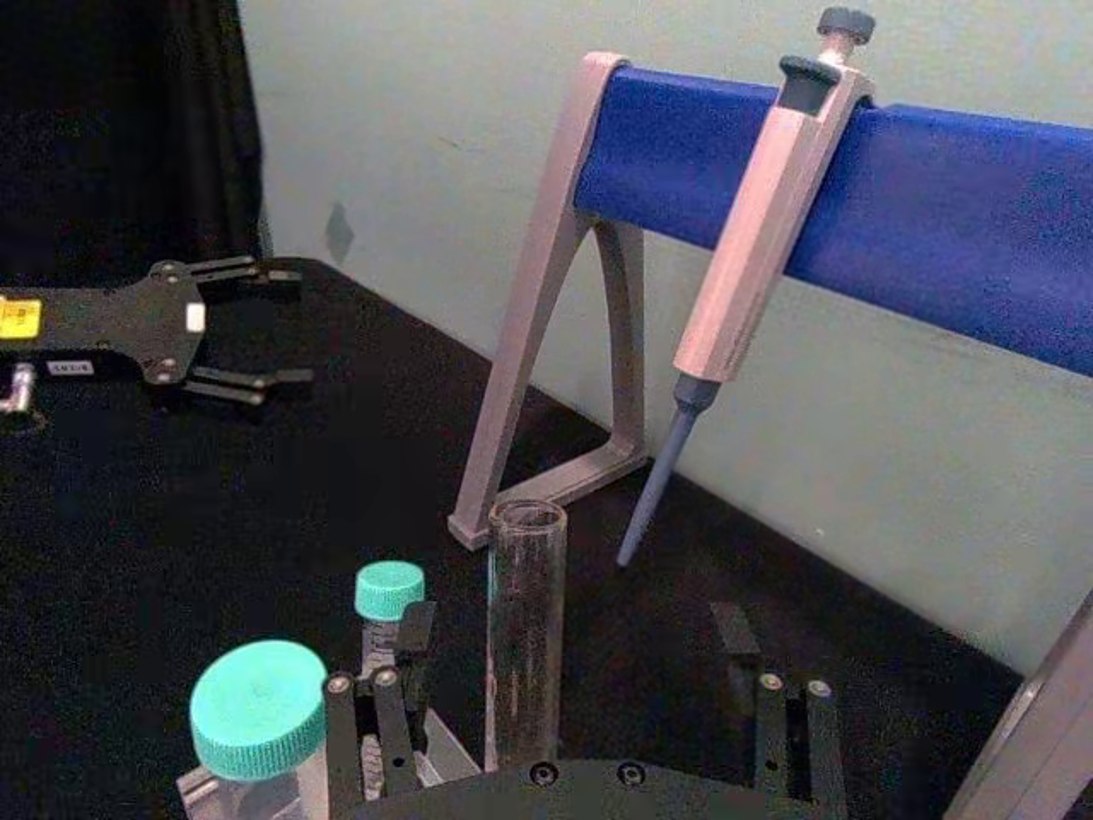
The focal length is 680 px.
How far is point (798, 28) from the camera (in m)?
0.353
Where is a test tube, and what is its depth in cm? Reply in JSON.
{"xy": [526, 617], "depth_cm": 15.6}
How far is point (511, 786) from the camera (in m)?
0.098
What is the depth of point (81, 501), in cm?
42.0
